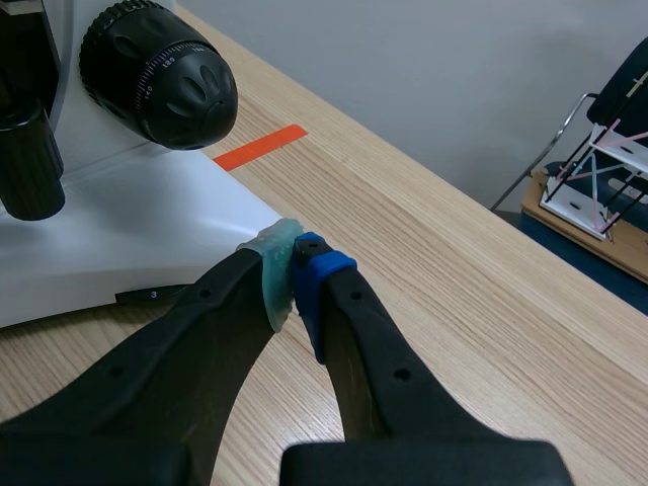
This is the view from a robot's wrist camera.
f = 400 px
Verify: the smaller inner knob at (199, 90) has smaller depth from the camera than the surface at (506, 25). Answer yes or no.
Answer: Yes
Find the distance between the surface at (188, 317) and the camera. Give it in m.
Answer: Roughly 0.081 metres.
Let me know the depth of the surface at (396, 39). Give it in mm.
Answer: It's about 990 millimetres away.
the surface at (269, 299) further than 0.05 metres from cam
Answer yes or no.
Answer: Yes
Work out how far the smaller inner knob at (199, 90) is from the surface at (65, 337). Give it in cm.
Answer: About 15.9 centimetres, straight-line.
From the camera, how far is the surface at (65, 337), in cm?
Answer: Maybe 21.8 centimetres.
